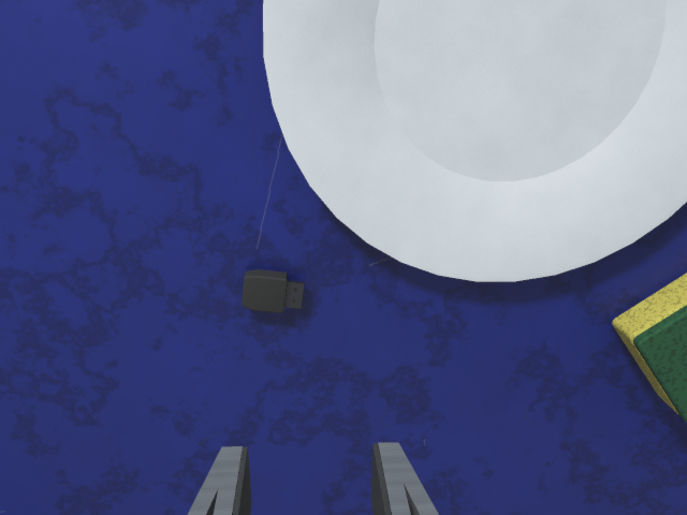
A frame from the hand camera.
Distance between the plate at (512, 119) and the plug at (271, 291) please
Give it in inches.
Answer:
5.6
How far from the camera would you say the plate at (512, 119) is (inches)?
Answer:
10.4
Need depth of the plug at (271, 291) from the camera. Give it in inches.
Answer:
10.9
Range to the point at (641, 249) (inches)?
Answer:
11.7
What's the distance to the point at (159, 107) from the camera position (inches)?
Answer:
9.9
Q: distance between the point at (641, 249) and the point at (295, 313) (inches)?
Answer:
7.2
